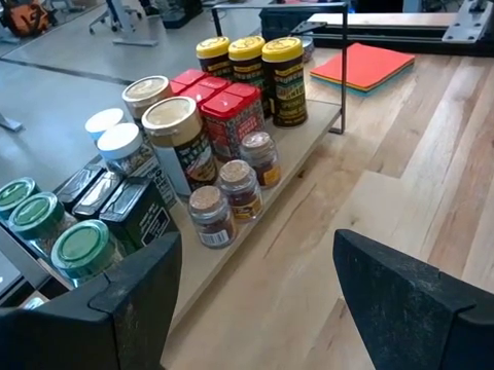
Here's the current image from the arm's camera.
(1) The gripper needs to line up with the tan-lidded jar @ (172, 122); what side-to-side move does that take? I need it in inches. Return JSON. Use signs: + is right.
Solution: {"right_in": -2.4}
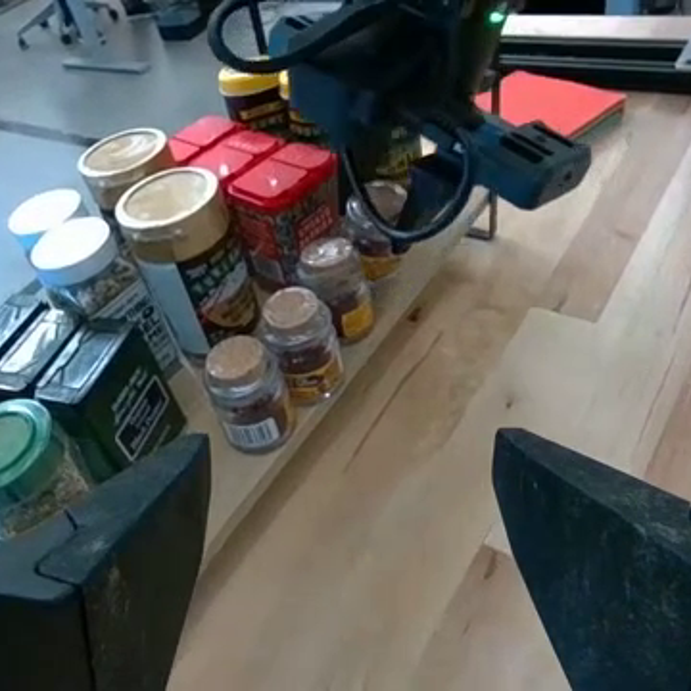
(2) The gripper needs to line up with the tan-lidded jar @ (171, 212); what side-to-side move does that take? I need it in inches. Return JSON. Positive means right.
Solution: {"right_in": -2.8}
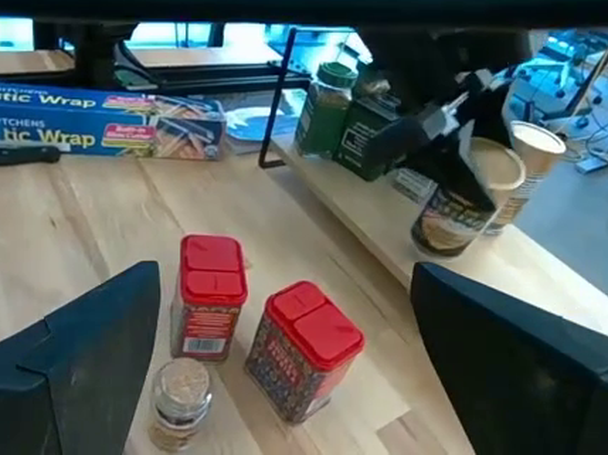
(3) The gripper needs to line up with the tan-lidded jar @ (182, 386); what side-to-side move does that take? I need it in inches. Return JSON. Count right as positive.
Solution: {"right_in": -2.0}
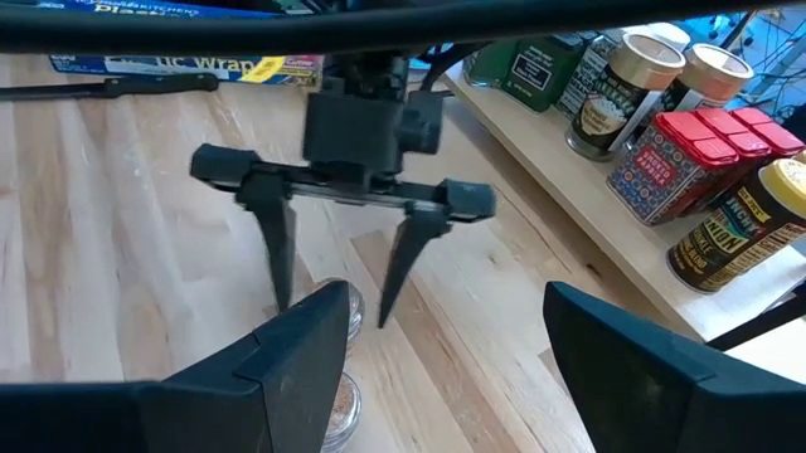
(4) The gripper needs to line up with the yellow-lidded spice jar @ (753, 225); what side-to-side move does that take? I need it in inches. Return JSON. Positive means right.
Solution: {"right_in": 9.2}
